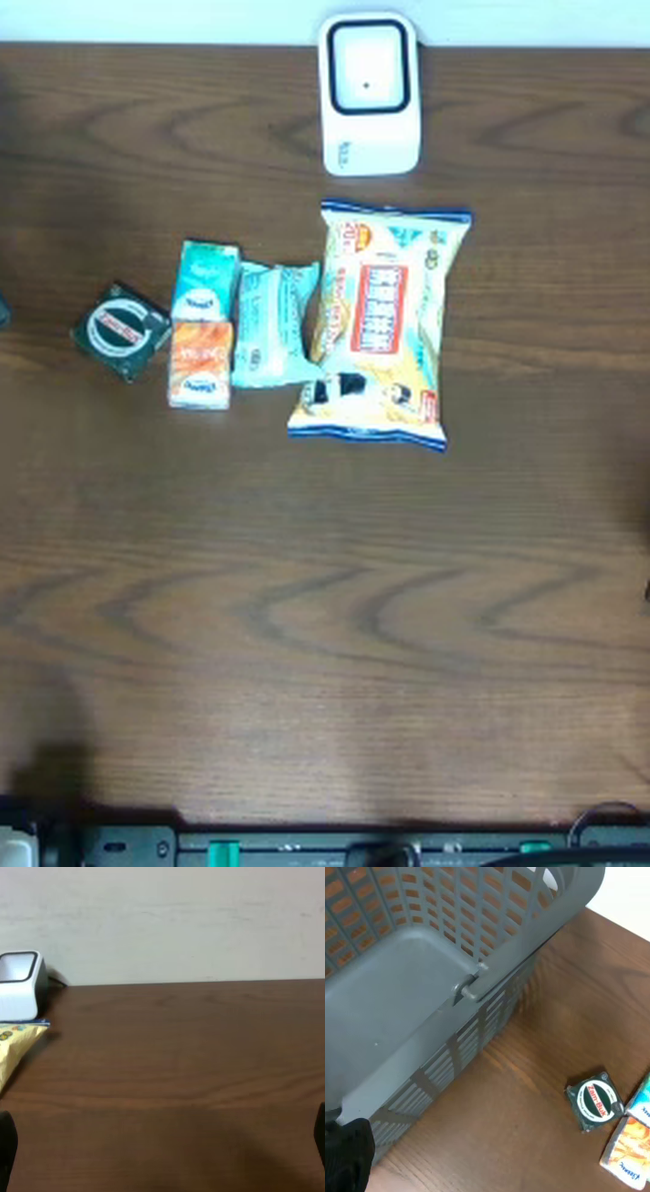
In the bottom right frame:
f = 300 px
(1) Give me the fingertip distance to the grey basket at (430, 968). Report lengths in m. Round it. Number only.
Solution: 0.40
